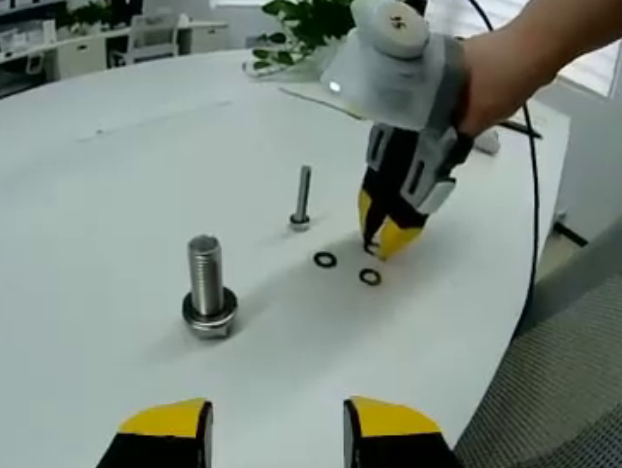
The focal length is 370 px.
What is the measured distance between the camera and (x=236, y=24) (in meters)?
3.615

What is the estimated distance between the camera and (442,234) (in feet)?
1.193

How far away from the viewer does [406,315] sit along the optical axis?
265 mm

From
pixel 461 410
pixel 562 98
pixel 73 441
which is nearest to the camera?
pixel 73 441

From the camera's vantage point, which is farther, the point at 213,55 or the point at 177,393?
the point at 213,55

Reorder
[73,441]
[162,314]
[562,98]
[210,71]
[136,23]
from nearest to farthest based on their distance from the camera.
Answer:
[73,441] < [162,314] < [210,71] < [562,98] < [136,23]

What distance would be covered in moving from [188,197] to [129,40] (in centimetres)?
276.5

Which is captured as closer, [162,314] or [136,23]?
[162,314]

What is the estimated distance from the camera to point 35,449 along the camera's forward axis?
0.132 meters

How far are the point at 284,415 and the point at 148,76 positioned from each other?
35.90 inches

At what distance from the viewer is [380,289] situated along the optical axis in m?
0.285

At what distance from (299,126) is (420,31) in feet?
1.379

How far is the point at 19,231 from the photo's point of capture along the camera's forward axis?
277 mm

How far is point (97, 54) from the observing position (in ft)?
7.203

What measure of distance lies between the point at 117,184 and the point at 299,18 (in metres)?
0.704

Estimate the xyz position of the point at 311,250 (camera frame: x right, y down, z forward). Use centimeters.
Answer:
(0.1, 1.4, 31.5)

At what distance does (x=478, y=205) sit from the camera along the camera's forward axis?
43.4cm

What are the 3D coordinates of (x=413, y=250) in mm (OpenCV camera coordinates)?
(97, 15, 334)

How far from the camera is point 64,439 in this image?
0.144 metres

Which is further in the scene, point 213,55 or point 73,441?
point 213,55

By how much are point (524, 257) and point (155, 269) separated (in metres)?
0.372

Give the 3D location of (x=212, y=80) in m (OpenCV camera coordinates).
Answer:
(-0.231, -0.375, 0.803)

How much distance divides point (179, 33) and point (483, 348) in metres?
3.212
